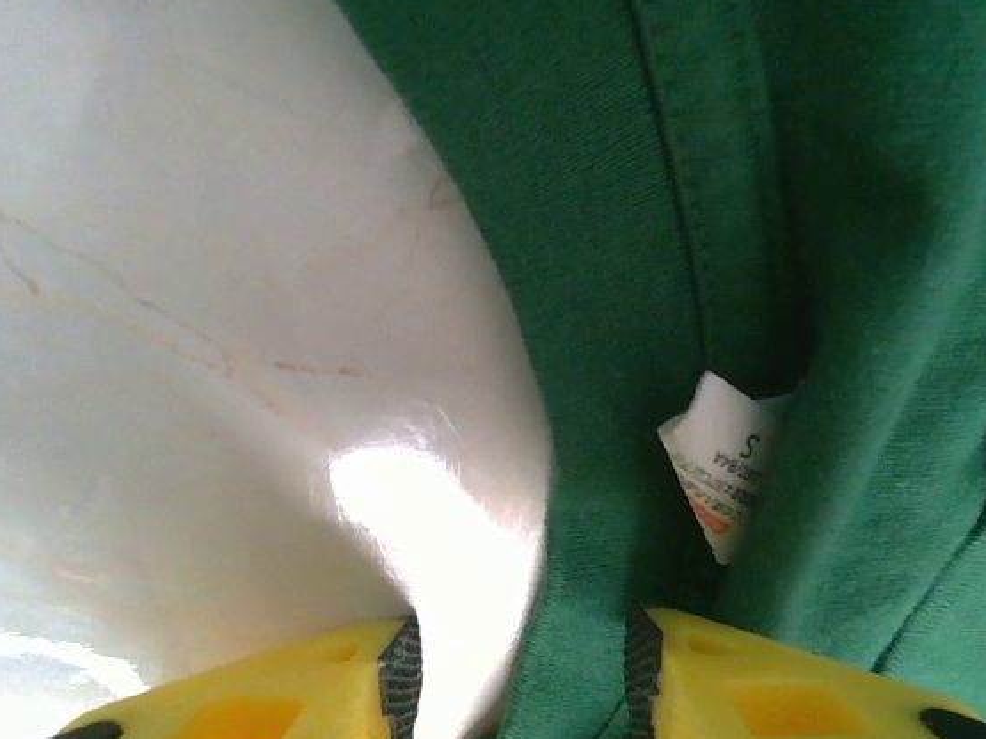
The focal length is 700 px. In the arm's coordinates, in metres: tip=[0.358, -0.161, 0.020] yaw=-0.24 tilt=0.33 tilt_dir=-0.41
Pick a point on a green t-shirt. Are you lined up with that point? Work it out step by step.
Green t-shirt: pixel (828, 224)
Where the gripper would land: (516, 636)
Error right in the picture ~ 0.033 m
Error up in the picture ~ 0.054 m
Picture right, in the arm's axes = (cos(yaw), sin(yaw)) = (cos(-0.24), sin(-0.24)) = (0.971, -0.238)
Picture up, in the arm's axes = (-sin(yaw), cos(yaw)) = (0.238, 0.971)
Move = error right * picture right + error up * picture up = 0.033 * (0.971, -0.238) + 0.054 * (0.238, 0.971) = (0.045, 0.045) m
Target = tip + move = (0.358, -0.161) + (0.045, 0.045) = (0.403, -0.116) m
Length of the move = sqrt(0.045**2 + 0.045**2) = 0.064 m
Lined up (within 0.02 m)? 0.064 >= 0.02, so no
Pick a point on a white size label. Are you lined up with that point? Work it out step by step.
White size label: pixel (732, 466)
Where the gripper would land: (516, 636)
Error right in the picture ~ 0.024 m
Error up in the picture ~ 0.029 m
Picture right, in the arm's axes = (cos(yaw), sin(yaw)) = (cos(-0.24), sin(-0.24)) = (0.971, -0.238)
Picture up, in the arm's axes = (-sin(yaw), cos(yaw)) = (0.238, 0.971)
Move = error right * picture right + error up * picture up = 0.024 * (0.971, -0.238) + 0.029 * (0.238, 0.971) = (0.030, 0.022) m
Target = tip + move = (0.358, -0.161) + (0.030, 0.022) = (0.388, -0.139) m
Length of the move = sqrt(0.030**2 + 0.022**2) = 0.037 m
Lined up (within 0.02 m)? 0.037 >= 0.02, so no
